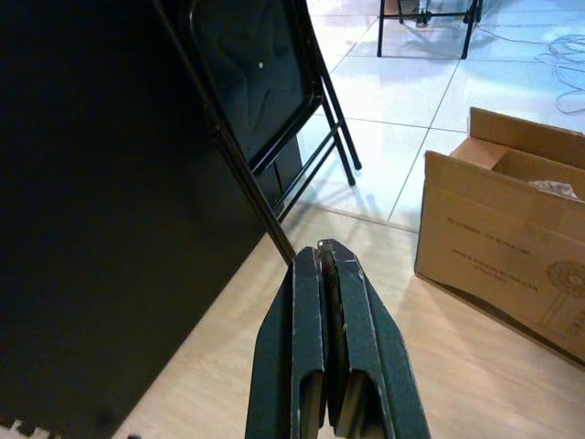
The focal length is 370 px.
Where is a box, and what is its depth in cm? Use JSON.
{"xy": [503, 240], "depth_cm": 63.6}
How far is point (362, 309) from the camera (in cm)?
7.5
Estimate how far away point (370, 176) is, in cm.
120.7
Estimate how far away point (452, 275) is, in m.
0.811
